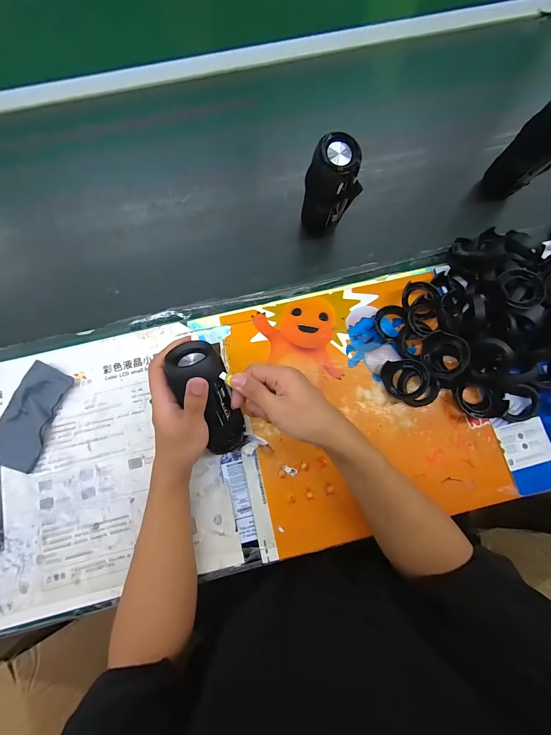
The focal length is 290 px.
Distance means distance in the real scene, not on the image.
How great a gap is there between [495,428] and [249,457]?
14.77 inches

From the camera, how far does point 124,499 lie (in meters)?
0.418

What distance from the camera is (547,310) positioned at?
16.70 inches

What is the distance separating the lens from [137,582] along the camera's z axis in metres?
0.345

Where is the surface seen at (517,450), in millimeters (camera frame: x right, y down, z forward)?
(361, 123, 433)

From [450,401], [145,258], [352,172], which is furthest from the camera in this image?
[145,258]

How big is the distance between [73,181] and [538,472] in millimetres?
924

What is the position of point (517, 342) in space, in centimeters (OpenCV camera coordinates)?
(34.6, -3.6, 41.4)

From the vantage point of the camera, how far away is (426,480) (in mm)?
423

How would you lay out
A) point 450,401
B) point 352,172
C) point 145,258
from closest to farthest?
point 352,172, point 450,401, point 145,258

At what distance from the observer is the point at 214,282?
1.681 feet

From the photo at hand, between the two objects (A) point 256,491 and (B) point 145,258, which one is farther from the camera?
(B) point 145,258

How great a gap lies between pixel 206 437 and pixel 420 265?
0.446m

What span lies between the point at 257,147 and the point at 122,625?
78.0 centimetres

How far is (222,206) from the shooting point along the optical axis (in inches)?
20.82

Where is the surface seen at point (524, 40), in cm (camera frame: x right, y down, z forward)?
(56.7, -74.4, 65.9)

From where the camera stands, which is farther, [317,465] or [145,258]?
[145,258]

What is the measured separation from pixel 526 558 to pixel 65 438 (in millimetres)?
806

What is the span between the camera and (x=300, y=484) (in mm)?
421

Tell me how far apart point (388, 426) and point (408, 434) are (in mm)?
32

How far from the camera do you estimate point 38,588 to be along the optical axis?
39.8 centimetres

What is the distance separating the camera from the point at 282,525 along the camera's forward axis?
1.347ft

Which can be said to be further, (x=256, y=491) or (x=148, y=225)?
(x=148, y=225)
